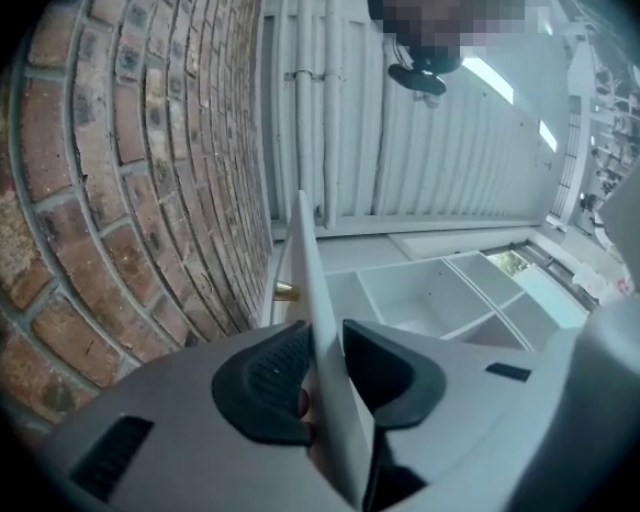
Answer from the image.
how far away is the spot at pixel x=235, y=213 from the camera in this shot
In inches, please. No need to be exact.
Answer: The depth is 21 in.
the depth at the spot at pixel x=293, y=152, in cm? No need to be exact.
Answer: Its depth is about 106 cm.
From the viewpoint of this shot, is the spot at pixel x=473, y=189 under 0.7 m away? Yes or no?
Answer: No
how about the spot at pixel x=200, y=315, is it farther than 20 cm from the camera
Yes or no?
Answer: Yes
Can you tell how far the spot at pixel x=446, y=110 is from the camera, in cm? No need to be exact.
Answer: Looks like 98 cm.
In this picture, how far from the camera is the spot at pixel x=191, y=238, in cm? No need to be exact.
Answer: Somewhere near 29 cm.
